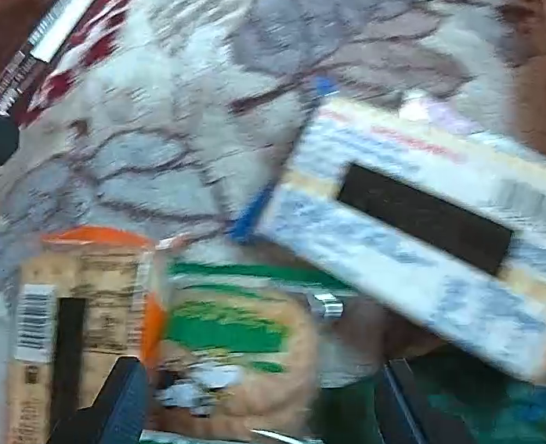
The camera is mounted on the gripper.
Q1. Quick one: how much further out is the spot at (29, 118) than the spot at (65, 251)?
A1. by 4.5 inches

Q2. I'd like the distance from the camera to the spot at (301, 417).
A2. The camera is 5.0 inches from the spot at (301, 417).

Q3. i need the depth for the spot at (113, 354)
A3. Estimated at 5.4 inches.

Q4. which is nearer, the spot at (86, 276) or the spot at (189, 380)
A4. Closer: the spot at (189, 380)

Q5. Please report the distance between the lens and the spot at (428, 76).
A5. The spot at (428, 76) sits about 8.1 inches away.

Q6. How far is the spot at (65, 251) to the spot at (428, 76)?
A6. 6.7 inches

